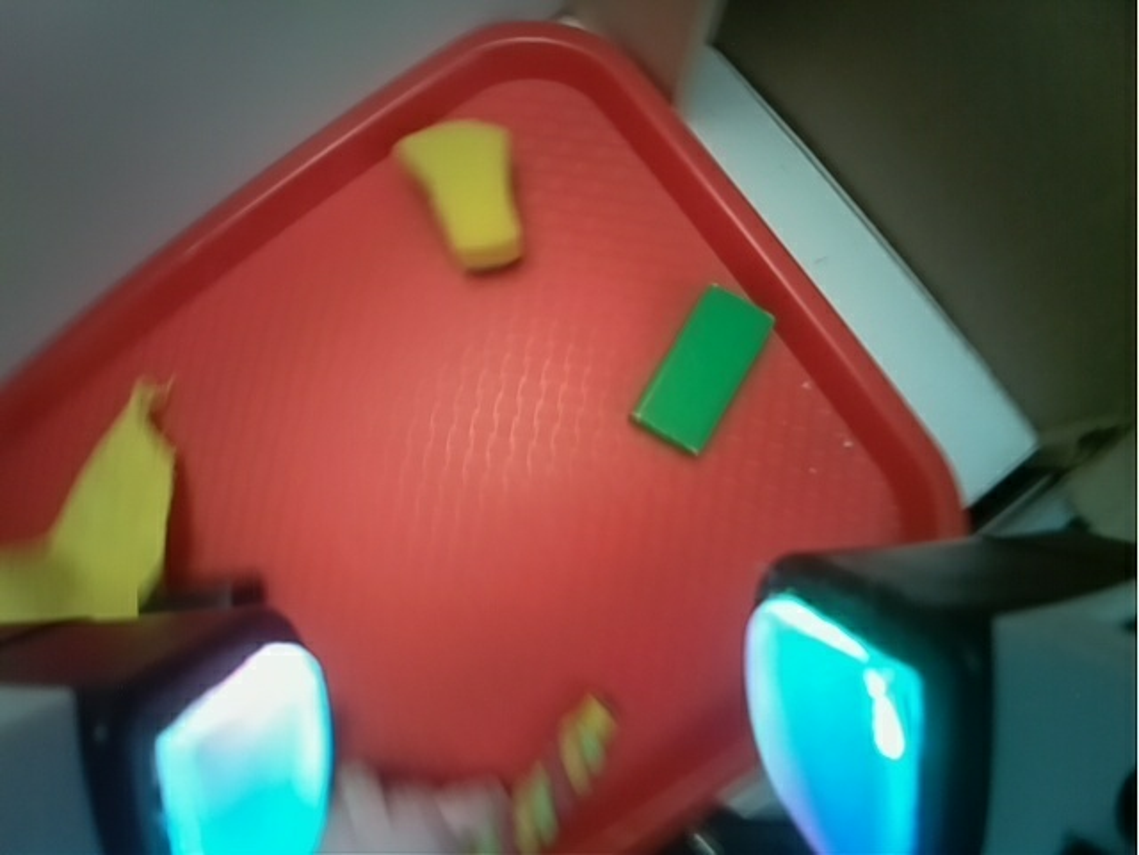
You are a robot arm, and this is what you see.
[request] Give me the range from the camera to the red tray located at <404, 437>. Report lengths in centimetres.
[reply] Roughly 24.2 cm.
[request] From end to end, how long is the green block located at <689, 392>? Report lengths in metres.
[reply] Estimated 0.063 m.
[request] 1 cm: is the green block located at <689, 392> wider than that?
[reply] Yep.
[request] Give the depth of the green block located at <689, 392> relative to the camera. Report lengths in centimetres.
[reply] Maybe 22.5 cm.
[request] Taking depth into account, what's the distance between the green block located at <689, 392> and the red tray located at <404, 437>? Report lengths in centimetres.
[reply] I get 11.6 cm.
